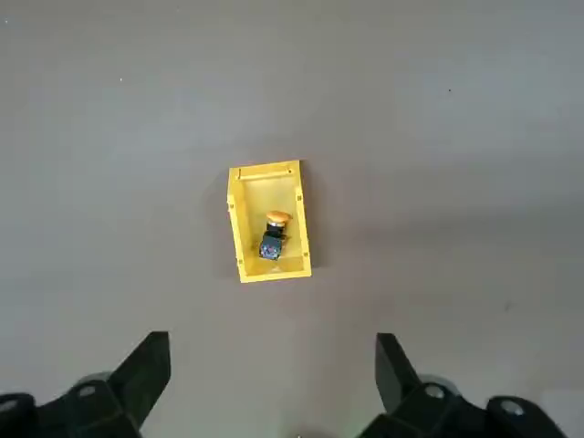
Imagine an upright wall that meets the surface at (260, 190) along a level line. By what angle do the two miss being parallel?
around 87 degrees
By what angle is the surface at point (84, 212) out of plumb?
around 90 degrees
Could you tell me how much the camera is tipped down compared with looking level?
around 79 degrees
